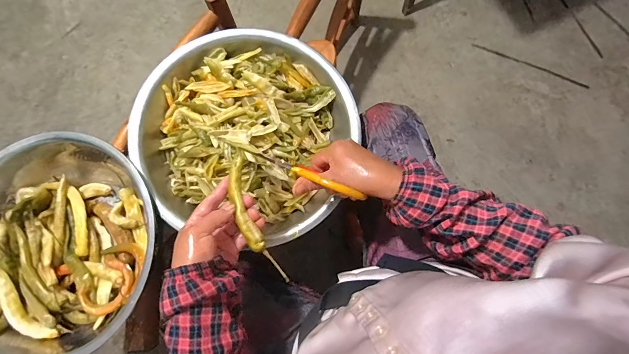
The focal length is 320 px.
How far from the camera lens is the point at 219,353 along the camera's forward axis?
329 mm

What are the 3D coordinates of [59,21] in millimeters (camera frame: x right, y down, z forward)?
(-899, -549, 1121)

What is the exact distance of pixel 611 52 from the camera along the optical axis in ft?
3.512

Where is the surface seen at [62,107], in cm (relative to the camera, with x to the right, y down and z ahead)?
(-85.5, -23.6, 107.8)

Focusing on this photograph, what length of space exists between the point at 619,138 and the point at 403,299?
1157 millimetres

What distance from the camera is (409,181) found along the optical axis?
0.371m

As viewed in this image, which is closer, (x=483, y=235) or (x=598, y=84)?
(x=483, y=235)

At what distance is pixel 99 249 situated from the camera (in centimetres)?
54.7

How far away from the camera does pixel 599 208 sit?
0.974m

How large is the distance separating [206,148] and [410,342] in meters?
0.385

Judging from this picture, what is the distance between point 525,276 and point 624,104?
1.111 meters

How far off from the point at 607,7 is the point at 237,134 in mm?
1387

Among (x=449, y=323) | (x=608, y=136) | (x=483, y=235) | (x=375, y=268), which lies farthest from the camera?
(x=608, y=136)

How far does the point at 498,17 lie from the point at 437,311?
1.181 m

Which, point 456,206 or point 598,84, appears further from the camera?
point 598,84

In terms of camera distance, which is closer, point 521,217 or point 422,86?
point 521,217

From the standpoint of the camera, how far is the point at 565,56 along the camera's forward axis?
1070 mm

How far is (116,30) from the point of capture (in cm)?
110.9

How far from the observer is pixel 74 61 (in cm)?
107.0

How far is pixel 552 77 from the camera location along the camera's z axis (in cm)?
104.7

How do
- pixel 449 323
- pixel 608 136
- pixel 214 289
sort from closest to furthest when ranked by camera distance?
pixel 449 323 < pixel 214 289 < pixel 608 136

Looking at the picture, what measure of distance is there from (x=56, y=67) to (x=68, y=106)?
5.50 inches

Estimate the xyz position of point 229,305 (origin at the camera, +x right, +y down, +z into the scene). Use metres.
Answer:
(-0.097, 0.147, 0.365)
